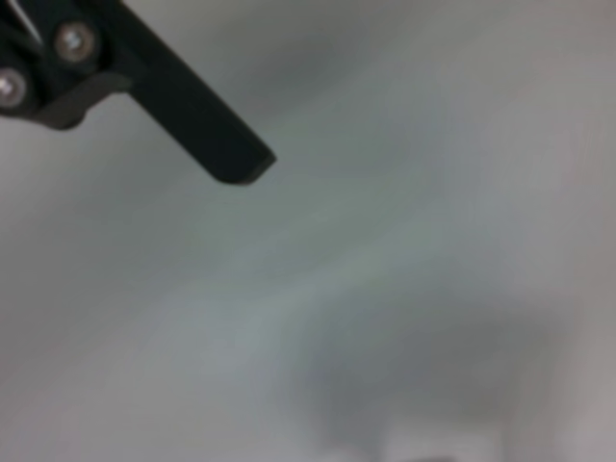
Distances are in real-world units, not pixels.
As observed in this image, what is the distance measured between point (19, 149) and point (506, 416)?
204mm

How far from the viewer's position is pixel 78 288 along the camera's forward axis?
219mm

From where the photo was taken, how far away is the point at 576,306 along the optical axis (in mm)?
196

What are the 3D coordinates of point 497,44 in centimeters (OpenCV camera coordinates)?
(6.5, -6.7, 20.9)

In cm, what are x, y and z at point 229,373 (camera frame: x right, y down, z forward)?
(-3.0, 5.0, 20.8)

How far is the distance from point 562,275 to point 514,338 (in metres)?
0.026

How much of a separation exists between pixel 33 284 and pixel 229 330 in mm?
78

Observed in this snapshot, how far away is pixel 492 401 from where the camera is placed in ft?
0.642

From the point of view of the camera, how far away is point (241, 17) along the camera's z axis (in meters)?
0.223

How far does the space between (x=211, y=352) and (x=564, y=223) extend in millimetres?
131

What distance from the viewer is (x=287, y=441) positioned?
0.665 ft

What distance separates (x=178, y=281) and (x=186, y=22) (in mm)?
99

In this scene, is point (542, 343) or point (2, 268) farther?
point (2, 268)

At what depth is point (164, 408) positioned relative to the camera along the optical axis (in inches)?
8.25

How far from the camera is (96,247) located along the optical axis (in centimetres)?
22.0

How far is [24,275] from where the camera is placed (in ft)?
0.729

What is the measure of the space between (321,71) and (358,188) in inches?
1.81

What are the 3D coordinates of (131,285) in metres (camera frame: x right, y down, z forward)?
(-0.068, 0.020, 0.216)

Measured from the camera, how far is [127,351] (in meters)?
0.214
